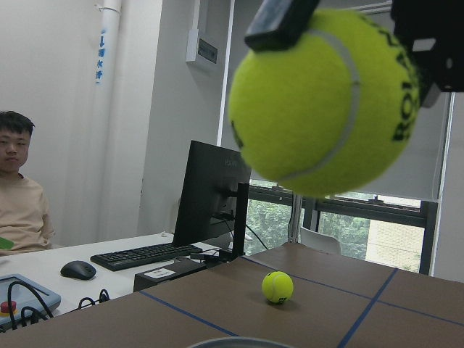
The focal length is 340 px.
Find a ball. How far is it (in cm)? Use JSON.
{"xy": [322, 110], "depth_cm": 10.7}
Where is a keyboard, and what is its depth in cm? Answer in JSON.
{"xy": [125, 259], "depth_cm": 118.5}
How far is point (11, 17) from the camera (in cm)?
195.7
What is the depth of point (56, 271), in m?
1.04
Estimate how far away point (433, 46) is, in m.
0.15
